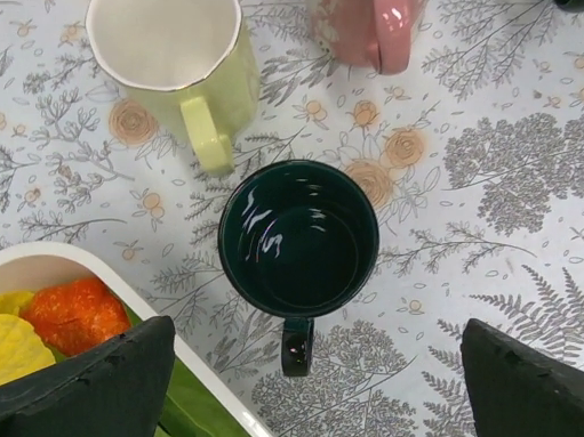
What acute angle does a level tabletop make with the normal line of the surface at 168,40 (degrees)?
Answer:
60 deg
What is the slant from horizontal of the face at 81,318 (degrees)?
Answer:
13 deg
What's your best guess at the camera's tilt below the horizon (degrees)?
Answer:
76 deg
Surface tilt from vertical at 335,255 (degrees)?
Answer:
81 deg
